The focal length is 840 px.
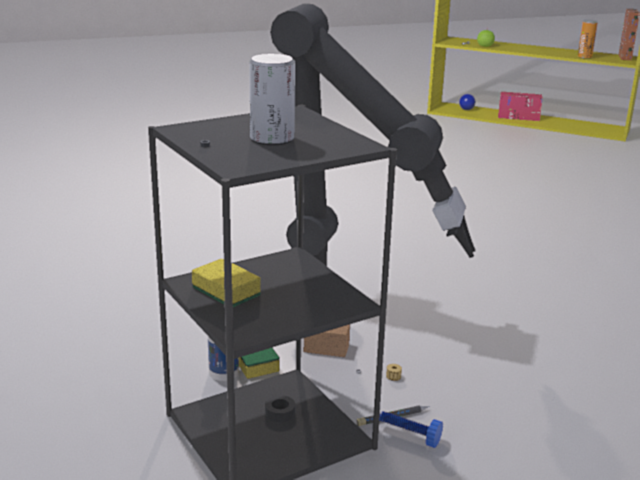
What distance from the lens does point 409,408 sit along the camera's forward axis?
1.552m

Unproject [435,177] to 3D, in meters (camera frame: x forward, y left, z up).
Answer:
(1.682, -0.231, 0.125)

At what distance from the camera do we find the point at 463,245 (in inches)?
68.82

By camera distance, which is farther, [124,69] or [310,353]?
[124,69]

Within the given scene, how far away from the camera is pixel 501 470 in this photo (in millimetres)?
1421

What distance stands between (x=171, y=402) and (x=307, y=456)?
278mm

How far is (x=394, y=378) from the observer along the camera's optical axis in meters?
1.652

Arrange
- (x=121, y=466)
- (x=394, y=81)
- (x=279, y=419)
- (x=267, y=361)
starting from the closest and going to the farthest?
(x=121, y=466) → (x=279, y=419) → (x=267, y=361) → (x=394, y=81)

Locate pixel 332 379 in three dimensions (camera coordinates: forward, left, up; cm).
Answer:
(165.5, -2.5, -27.4)

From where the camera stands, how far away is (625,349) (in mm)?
1782

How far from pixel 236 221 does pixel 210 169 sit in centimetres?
121.2

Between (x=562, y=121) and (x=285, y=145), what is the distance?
2298mm

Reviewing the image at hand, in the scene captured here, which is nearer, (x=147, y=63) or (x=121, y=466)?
(x=121, y=466)

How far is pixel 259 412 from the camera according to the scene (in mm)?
1531

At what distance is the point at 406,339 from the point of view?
1799 mm

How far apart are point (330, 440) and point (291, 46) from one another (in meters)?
0.764

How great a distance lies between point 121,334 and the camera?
5.875 feet
